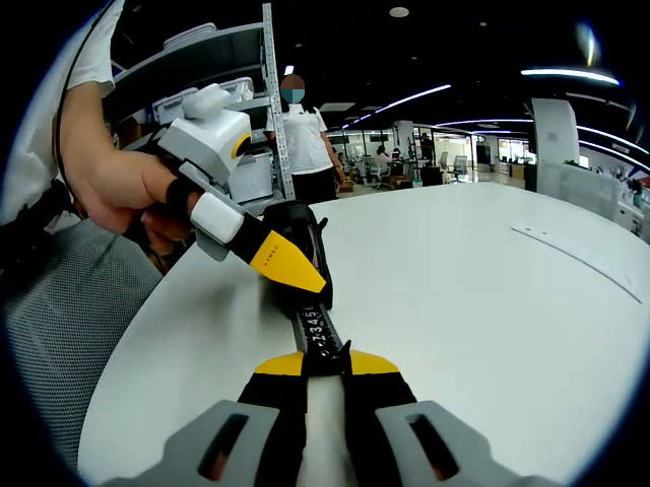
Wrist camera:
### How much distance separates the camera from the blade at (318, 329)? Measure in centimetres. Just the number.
12.5

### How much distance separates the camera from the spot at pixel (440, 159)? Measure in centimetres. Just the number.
459.4

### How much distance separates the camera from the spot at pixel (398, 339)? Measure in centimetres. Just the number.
13.0

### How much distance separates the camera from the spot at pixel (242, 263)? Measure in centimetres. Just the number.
28.5

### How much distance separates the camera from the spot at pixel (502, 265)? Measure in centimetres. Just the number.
17.9

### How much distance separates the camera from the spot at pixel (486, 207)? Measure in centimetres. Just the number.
38.6

